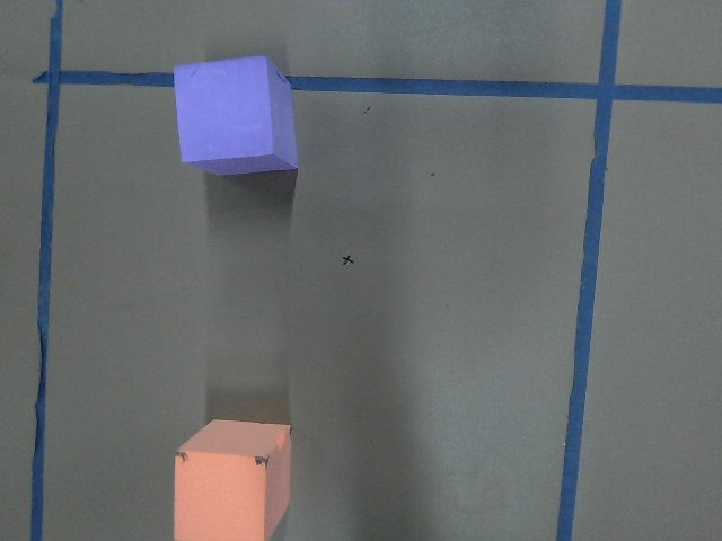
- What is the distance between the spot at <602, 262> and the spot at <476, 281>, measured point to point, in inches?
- 3.3 inches
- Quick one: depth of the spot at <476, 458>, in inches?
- 14.5 inches
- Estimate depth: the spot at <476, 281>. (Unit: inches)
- 14.3 inches
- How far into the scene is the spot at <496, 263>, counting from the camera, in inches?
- 14.2 inches
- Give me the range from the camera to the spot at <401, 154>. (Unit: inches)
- 14.4 inches
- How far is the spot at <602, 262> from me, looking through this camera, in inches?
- 13.9 inches
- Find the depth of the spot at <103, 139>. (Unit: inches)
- 15.4 inches
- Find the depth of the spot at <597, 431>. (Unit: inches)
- 14.1 inches
